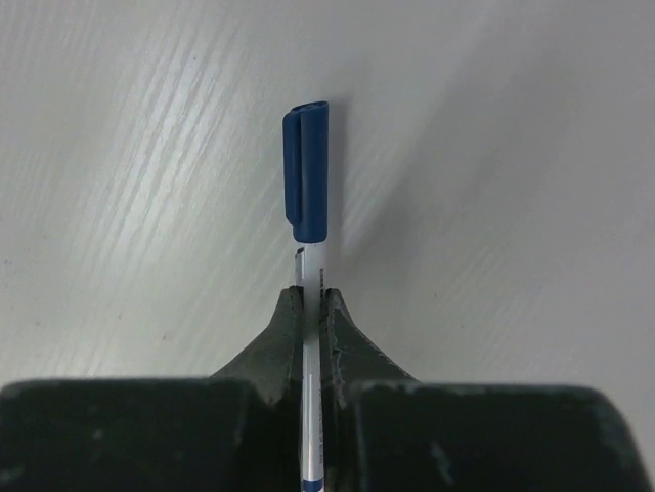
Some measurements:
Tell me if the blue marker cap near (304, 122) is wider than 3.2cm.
Nope.
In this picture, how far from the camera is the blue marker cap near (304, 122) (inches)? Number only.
4.9
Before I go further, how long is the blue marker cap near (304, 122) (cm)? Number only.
4.0
